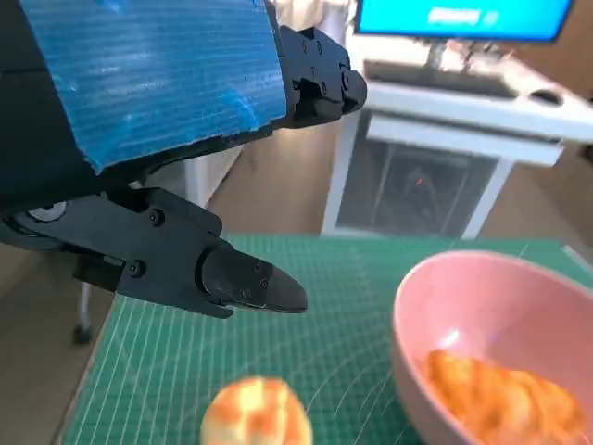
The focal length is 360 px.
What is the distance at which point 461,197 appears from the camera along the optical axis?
1049mm

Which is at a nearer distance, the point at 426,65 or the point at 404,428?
the point at 404,428

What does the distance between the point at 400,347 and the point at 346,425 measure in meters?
0.10

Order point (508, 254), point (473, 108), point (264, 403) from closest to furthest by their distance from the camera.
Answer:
point (264, 403) < point (508, 254) < point (473, 108)

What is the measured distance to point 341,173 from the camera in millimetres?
1040

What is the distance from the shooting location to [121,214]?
79 millimetres

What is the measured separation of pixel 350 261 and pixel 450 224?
77.3 centimetres

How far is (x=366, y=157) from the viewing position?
1.02 meters

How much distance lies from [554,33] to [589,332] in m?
0.74

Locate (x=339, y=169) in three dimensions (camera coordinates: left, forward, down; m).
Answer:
(-0.126, 1.034, -0.158)

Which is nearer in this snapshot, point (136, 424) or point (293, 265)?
point (136, 424)

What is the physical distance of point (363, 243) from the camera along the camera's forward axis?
480mm

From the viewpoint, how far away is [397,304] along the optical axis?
25.6 centimetres

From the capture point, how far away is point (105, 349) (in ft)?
1.01

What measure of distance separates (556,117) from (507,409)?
2.666ft

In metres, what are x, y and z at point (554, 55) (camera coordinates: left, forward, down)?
(-1.723, 2.391, -1.128)

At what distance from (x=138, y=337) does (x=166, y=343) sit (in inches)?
1.01

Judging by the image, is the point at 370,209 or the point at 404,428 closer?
the point at 404,428

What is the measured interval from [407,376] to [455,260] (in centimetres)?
12.6

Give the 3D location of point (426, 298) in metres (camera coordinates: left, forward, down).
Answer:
(-0.112, 0.308, 0.062)

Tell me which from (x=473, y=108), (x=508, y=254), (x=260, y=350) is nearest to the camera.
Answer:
(x=260, y=350)

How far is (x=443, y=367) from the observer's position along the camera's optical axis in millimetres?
260

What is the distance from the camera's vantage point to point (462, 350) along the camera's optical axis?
324 millimetres
